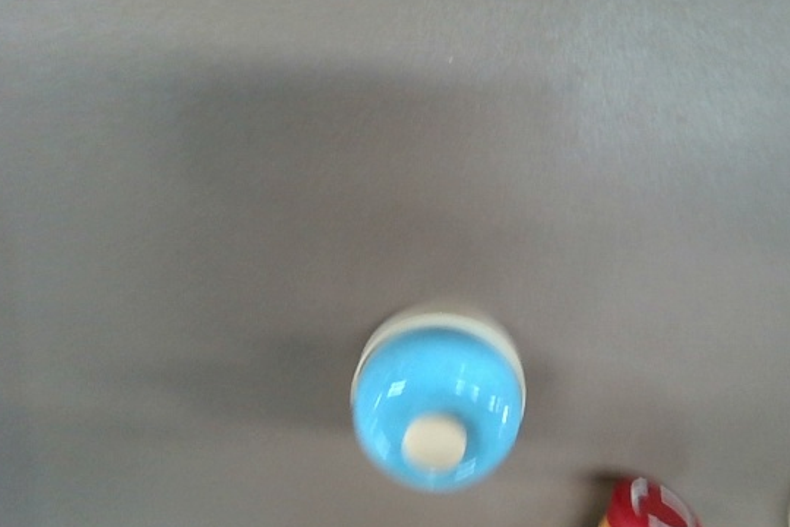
Scanning the photo from top to bottom, which of the bell or the red button at 654,524 would you reach first?
The bell.

After a 180-degree roll of the camera about its lens axis, is the bell pictured to the right or left of the red button at 654,524?
Right.

If a robot that mixes up left and right were told to grab the one on the right in this view, which of the bell or the red button at 654,524 would it grab?
The bell.

If a printer prints this photo starting from its bottom edge, which of the red button at 654,524 or the bell gets printed first?
The red button.

